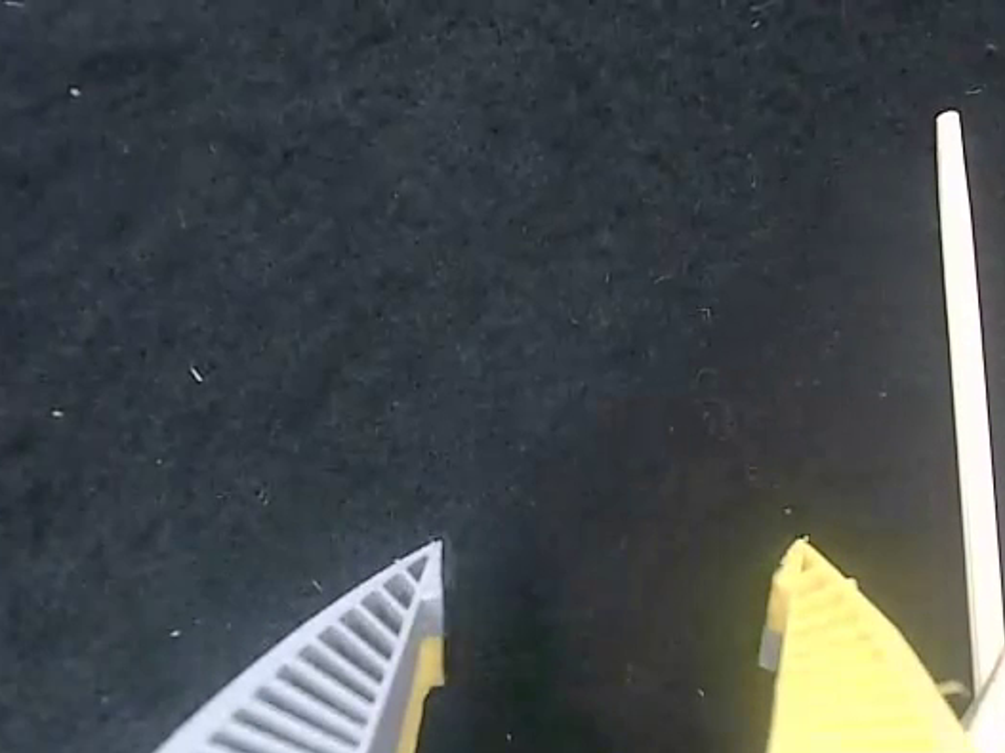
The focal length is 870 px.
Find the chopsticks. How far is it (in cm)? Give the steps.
Pixel: (969, 380)
Endpoints: (949, 111), (990, 676)
Size in the image = √((990 − 949)² + (676 − 111)²) = 566 px
Real size ≈ 11.8 cm
Depth = focal length × real size / size in the image = 870 × 11.8 / 566 = 18.1 cm
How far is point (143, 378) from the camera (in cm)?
14.7
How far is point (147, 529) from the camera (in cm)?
14.2
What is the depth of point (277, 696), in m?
0.094
